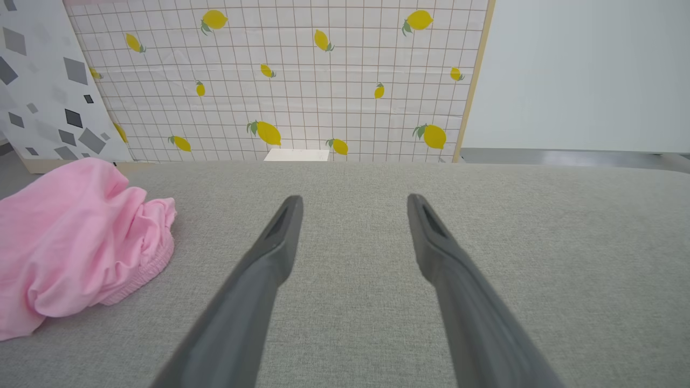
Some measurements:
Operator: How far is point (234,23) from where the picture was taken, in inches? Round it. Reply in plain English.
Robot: The range from the camera to point (234,23) is 29 inches.
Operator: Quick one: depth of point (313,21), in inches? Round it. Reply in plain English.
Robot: The camera depth at point (313,21) is 28 inches.
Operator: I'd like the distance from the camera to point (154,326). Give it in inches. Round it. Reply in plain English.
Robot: Point (154,326) sits 8 inches from the camera.
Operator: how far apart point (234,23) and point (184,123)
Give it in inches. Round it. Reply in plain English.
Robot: The segment joining point (234,23) and point (184,123) has a length of 15 inches.
